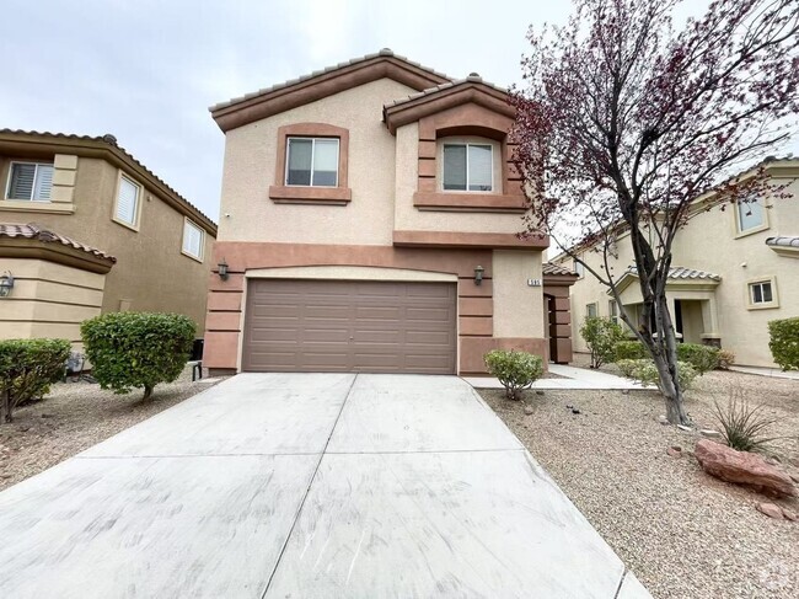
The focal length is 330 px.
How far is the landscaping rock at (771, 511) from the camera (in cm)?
277.1
